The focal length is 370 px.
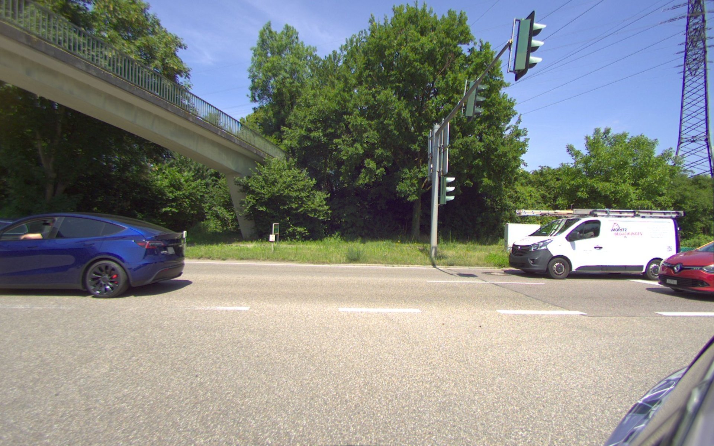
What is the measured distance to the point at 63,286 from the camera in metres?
7.11

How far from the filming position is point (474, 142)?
63.8 ft

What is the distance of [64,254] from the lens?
7.02 metres

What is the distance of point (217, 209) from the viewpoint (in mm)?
27458

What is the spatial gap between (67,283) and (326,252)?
904 cm

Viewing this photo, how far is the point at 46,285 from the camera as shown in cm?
708

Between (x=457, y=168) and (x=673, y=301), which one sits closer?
(x=673, y=301)

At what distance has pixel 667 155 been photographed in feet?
77.5

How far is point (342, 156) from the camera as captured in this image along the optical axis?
21.6 meters

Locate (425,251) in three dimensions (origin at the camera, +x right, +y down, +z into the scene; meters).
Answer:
(3.24, 1.38, 16.27)

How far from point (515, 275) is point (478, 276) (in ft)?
4.32

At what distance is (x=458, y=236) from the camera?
26.5 metres

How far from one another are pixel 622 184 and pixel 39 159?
112ft

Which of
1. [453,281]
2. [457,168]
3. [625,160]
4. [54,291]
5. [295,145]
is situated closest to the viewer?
[54,291]

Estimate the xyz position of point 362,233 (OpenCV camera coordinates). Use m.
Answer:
(0.67, 0.95, 24.99)

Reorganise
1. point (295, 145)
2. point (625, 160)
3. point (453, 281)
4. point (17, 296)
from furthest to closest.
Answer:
point (625, 160), point (295, 145), point (453, 281), point (17, 296)

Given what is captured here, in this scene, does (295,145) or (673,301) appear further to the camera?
(295,145)

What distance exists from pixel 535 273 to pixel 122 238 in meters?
11.8

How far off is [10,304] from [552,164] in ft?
109

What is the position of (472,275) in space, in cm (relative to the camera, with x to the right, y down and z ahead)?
(377, 170, 1152)

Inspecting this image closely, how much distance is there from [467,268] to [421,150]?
1155cm

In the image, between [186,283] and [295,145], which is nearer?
[186,283]

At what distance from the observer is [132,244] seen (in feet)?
23.4
